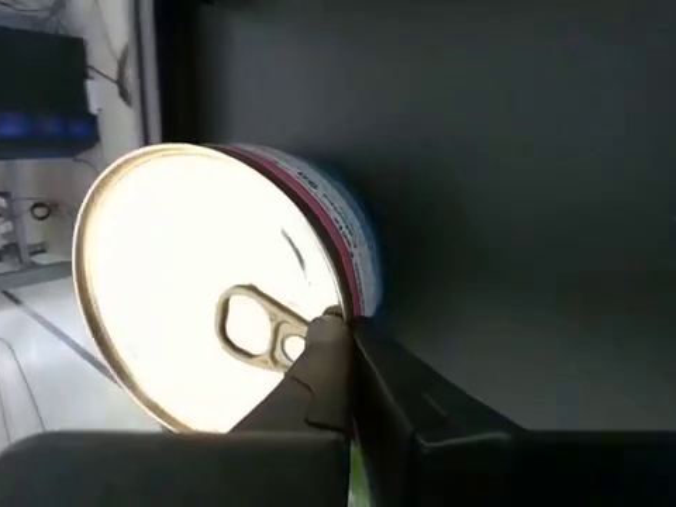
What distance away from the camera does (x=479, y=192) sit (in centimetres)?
11.6

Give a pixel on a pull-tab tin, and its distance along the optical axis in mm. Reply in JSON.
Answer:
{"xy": [217, 345], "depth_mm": 137}

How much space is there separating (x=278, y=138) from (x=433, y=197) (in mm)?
58

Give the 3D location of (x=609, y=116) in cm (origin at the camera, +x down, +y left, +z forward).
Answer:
(-2.8, -5.6, 9.7)

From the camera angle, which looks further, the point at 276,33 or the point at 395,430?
the point at 276,33

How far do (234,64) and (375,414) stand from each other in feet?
0.423

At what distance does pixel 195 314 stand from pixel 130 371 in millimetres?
36

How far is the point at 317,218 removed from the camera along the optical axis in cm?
10.7

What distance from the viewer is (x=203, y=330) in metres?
0.138

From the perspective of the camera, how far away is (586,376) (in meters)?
0.111

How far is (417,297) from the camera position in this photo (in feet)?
0.438

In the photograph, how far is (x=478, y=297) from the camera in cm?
12.3

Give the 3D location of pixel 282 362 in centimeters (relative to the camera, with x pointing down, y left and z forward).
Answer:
(3.0, 1.5, 12.4)

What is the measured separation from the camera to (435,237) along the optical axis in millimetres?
126

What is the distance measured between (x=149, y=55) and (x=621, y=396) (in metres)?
0.190

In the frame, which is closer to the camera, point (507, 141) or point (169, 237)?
point (507, 141)

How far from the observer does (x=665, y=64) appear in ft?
0.296

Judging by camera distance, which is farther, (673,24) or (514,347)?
(514,347)
